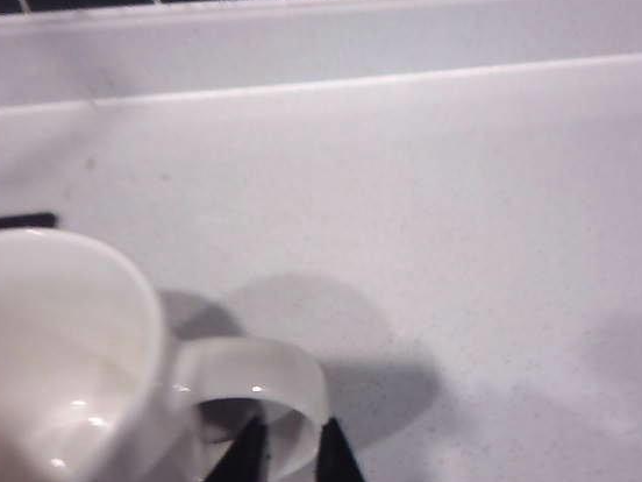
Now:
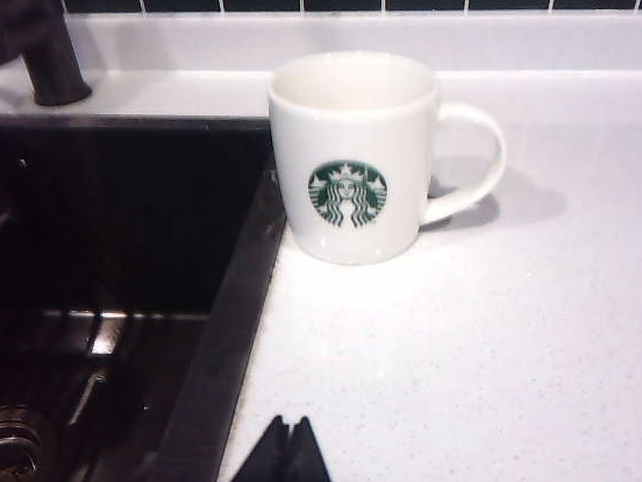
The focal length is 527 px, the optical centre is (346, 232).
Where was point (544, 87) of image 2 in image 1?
[403, 102]
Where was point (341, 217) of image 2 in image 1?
out of view
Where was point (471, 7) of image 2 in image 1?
out of view
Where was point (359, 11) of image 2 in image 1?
[120, 5]
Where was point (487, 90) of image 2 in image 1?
[327, 113]
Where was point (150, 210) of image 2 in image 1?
out of view
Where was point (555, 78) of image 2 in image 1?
[417, 82]
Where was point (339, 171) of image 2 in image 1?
out of view
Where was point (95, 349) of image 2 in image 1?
out of view
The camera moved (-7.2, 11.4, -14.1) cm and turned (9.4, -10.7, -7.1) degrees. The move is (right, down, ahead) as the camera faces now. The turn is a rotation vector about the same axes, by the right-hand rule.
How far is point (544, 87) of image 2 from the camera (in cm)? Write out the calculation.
Same point in image 1: (403, 102)
Lens distortion: small
Without the rotation = (403, 102) rotated by (-9.4, 10.7, 7.1) degrees = (514, 202)
Disparity in y = 202 - 87 = 115 px
Pixels from centre = 202 - 232 = -30 px
Depth = (focal length × move down - pixels from centre × move ahead) / disparity = (527 × 11.4 - (-30) × (-14.1)) / 115 = (6007.8 - 423) / 115 = 5584.8 / 115 = 48.6 cm
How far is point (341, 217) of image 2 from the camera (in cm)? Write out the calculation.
Same point in image 1: out of view, so can't triangulate
Depth ≈ 26.6 cm
